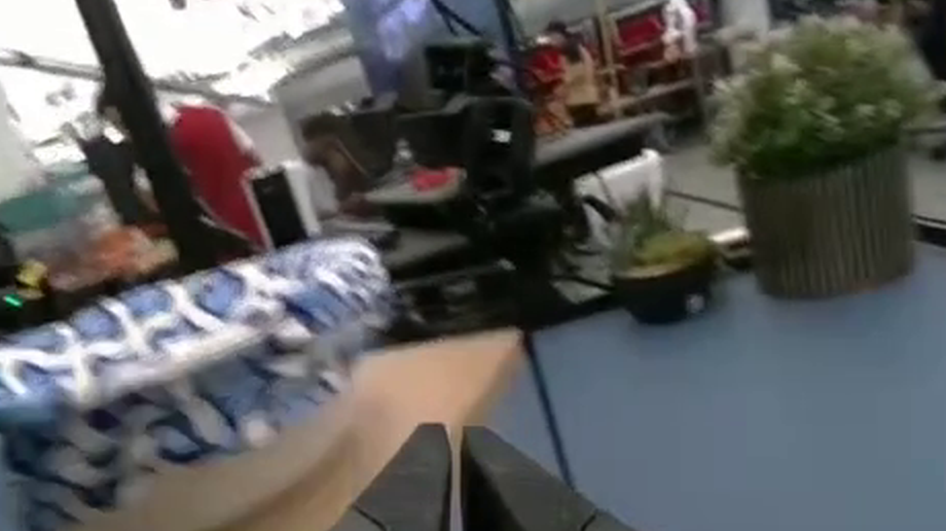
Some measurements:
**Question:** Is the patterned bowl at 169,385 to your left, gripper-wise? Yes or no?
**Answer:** yes

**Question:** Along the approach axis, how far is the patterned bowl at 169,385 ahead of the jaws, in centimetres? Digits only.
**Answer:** 7.2

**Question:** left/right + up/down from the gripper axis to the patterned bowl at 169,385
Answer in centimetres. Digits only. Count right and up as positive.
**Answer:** [-7.2, -2.1]

